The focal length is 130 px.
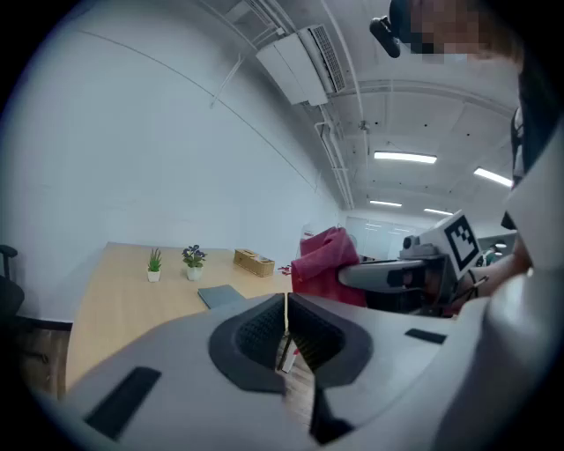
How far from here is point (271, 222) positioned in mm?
1932

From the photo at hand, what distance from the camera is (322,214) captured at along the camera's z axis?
139.30 inches

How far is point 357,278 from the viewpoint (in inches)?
5.24

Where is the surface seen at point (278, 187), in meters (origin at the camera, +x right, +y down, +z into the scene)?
(-0.067, -0.605, 1.945)

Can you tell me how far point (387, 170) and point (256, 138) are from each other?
4061 mm

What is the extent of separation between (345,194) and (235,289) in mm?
4504

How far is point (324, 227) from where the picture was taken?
375.8 cm

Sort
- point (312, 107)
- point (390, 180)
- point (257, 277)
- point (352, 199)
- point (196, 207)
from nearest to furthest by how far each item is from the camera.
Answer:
1. point (257, 277)
2. point (196, 207)
3. point (312, 107)
4. point (390, 180)
5. point (352, 199)

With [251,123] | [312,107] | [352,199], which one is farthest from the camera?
[352,199]

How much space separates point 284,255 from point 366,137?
269.1 centimetres

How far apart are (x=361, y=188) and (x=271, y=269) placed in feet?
18.545

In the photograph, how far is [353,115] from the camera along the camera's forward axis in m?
2.112

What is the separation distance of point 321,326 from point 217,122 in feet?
5.190

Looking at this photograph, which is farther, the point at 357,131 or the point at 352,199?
the point at 352,199

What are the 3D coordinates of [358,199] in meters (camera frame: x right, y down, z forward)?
(3.159, -1.163, 5.069)

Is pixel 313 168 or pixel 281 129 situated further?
pixel 313 168

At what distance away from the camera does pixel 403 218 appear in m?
3.948

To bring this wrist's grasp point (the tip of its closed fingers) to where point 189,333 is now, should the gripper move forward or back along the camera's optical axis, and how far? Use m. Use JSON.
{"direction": "back", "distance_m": 0.064}

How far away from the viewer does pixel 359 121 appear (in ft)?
7.150

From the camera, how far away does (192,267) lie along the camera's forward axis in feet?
1.644

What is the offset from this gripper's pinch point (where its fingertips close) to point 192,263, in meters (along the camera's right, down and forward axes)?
(-0.387, 0.101, 0.367)

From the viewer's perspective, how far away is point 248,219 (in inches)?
61.59

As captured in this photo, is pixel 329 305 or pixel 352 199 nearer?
pixel 329 305

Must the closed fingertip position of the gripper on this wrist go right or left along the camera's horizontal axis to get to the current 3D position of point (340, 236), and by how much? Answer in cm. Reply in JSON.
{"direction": "right", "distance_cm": 6.2}

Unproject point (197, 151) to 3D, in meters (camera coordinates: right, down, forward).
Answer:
(-0.753, -0.663, 0.949)

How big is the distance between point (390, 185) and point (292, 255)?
4490 millimetres

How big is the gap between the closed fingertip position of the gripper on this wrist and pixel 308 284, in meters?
0.054
